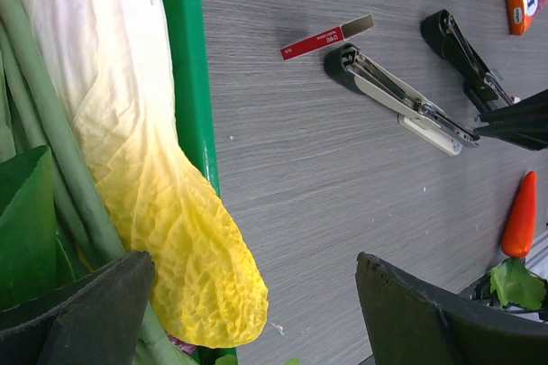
Q1. how far ahead along the gripper direction is the red label
Tell me briefly.
A1. The red label: 18.7 centimetres.

Q2. How should I move, left or right, to get my gripper in line with the green tray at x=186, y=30? Tell me briefly.
A2. My answer: left.

Q3. Estimate the distance from the camera to the green tray. Tell me briefly.
A3. Somewhere near 19.4 centimetres.

Q4. How far must the arm move sideways so the gripper is aligned with the red label? Tell me briefly.
A4. 6.0 centimetres to the right, approximately.

